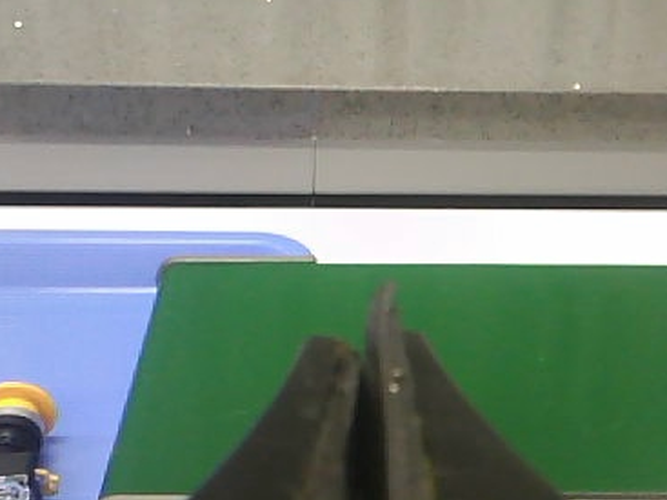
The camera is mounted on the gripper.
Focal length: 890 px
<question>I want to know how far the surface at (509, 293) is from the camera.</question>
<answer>roughly 440 mm</answer>
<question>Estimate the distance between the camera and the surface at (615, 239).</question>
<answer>roughly 613 mm</answer>
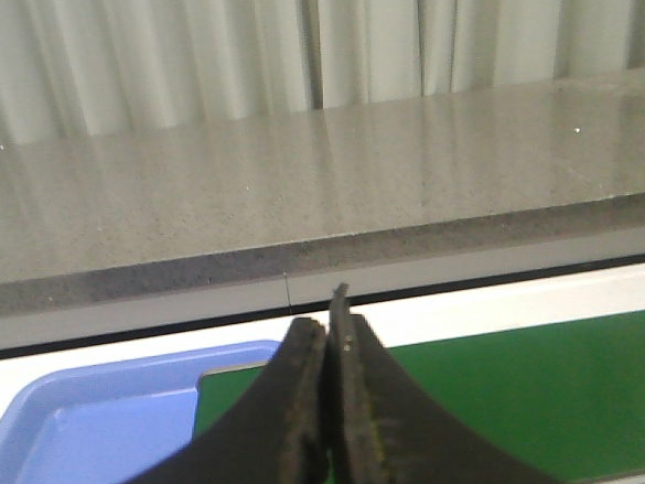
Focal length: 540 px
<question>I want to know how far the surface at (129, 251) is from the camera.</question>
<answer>roughly 626 mm</answer>
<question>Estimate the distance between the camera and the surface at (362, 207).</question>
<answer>roughly 676 mm</answer>
